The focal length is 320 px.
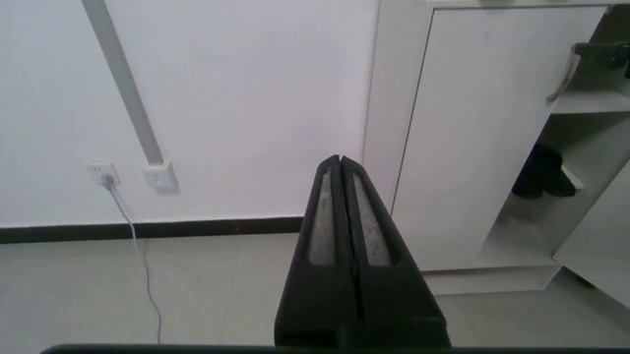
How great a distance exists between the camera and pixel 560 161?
65.5cm

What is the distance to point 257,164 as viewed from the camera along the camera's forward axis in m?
0.783

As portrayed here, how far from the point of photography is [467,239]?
661mm

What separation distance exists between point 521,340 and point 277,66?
2.684 feet

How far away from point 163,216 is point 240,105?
402 mm

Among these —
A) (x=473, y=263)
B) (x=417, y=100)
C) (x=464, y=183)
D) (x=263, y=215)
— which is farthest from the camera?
(x=263, y=215)

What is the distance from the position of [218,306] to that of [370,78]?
63.8 cm

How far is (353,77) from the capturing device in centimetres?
66.3

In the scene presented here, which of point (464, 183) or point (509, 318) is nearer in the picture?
point (464, 183)

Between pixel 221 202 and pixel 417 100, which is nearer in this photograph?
pixel 417 100

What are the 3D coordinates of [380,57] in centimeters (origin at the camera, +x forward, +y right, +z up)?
(58.1, 12.7, 22.9)

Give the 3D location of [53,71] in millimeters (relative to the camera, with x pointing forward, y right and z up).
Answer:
(616, -500, 217)

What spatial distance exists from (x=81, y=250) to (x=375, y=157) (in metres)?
0.833

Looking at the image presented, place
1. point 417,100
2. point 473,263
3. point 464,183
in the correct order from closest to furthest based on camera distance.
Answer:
point 417,100, point 464,183, point 473,263

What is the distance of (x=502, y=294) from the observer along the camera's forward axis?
818 millimetres

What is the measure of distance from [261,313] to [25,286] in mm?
609

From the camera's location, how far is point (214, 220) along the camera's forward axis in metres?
0.879

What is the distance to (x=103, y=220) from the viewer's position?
0.863 metres

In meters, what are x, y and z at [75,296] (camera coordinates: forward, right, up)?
(0.791, -0.587, -0.285)

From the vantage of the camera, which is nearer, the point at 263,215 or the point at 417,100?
the point at 417,100

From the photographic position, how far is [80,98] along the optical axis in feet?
2.144

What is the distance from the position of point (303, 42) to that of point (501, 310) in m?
0.787

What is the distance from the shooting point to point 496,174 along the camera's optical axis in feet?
1.781
